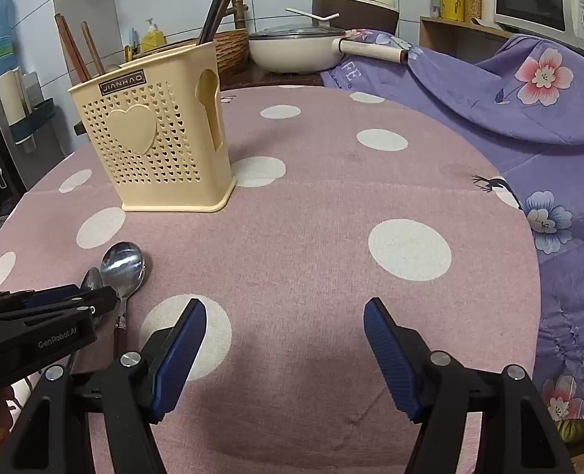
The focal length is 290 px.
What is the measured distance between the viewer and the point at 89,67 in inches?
7.72

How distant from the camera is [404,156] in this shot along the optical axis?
1.072 feet

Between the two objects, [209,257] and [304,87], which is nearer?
[209,257]

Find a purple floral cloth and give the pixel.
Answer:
(562, 137)

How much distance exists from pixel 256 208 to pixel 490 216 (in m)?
0.240

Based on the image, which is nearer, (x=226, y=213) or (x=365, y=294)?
(x=365, y=294)

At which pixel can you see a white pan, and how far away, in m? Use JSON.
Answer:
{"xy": [294, 50], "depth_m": 0.611}

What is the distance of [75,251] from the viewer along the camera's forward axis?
245 millimetres

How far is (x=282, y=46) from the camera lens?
60.6 centimetres

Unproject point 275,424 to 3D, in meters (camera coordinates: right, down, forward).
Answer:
(-0.009, 0.105, 0.133)

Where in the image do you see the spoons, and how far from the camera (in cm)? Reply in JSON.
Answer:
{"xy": [123, 267], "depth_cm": 20.0}

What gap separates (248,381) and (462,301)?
157 millimetres

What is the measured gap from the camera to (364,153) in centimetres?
33.7

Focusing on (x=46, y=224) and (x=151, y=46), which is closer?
(x=46, y=224)

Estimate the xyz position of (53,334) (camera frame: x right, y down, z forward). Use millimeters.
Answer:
(-107, 46, 89)

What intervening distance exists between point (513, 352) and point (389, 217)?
16.1 cm

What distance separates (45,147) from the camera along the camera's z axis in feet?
2.251

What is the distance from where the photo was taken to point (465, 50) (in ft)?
2.711

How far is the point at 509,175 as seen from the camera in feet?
1.393

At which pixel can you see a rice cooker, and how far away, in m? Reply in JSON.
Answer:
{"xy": [354, 3], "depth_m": 0.659}

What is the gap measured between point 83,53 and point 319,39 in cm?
58.2
